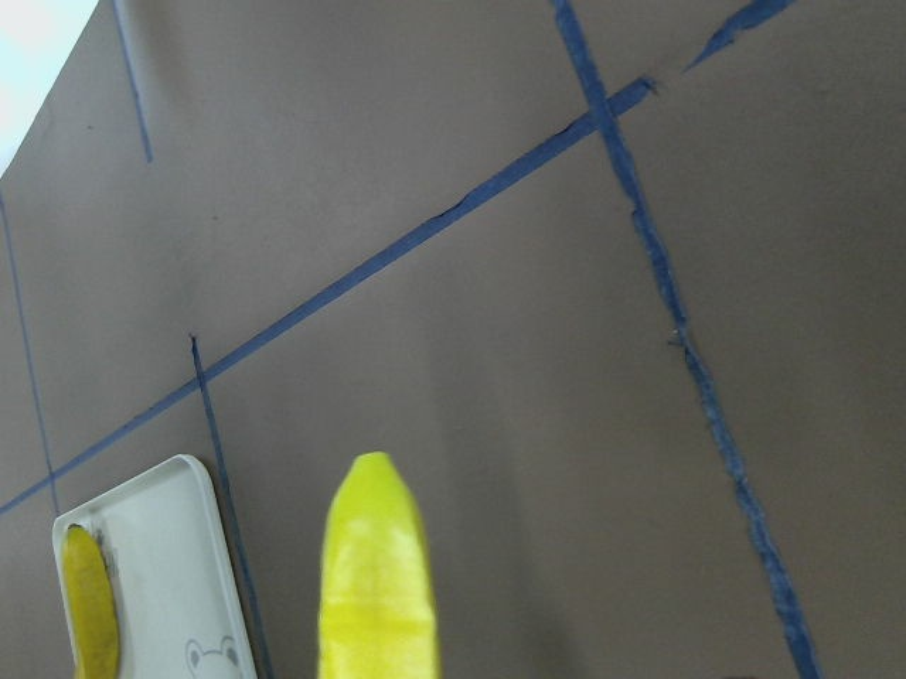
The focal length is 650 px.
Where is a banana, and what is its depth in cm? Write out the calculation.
Location: (89, 593)
Edges: (68, 604), (111, 599)
Span in pixels = sqrt((111 - 68)**2 + (604 - 599)**2) = 43 px
Actual span ~ 4.3 cm
Distance from the camera = focal length * actual span / span in pixels = 650 * 4.3 / 43 = 65.0 cm
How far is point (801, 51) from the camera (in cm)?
24.8
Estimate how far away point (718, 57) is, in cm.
26.8
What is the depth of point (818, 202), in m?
0.247
